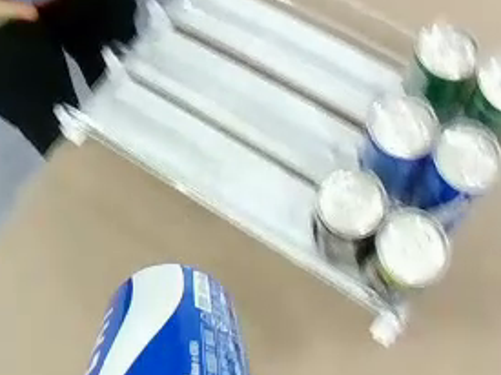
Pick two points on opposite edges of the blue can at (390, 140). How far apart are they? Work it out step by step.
Real span ≈ 4.8 cm
Endpoints: (366, 129), (426, 157)
Apparent span = √((426 - 366)² + (157 - 129)²) = 66 px
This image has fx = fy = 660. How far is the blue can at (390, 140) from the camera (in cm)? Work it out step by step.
Depth = focal length · real span / apparent span = 660 · 4.8 / 66 = 48.0 cm
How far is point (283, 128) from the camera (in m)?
0.611
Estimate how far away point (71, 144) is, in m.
0.659
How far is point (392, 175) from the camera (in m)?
0.488
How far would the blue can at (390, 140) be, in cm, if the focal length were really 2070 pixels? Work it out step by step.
Depth = focal length · real span / apparent span = 2070 · 4.8 / 66 = 150.5 cm
